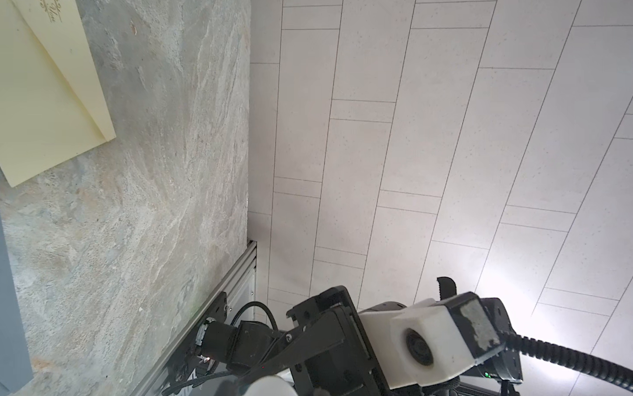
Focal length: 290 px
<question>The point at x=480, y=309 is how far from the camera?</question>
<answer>17.5 centimeters</answer>
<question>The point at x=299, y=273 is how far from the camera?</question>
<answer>81.1 centimeters</answer>
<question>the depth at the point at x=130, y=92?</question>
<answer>29.6 centimeters</answer>
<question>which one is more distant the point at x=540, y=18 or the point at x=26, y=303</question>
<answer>The point at x=540, y=18</answer>
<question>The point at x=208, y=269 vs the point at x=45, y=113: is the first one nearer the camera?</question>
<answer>No</answer>
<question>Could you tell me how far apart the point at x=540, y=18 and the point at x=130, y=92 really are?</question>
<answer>67.5 centimeters</answer>
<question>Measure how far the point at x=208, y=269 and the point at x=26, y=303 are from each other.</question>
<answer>33.3 centimeters</answer>
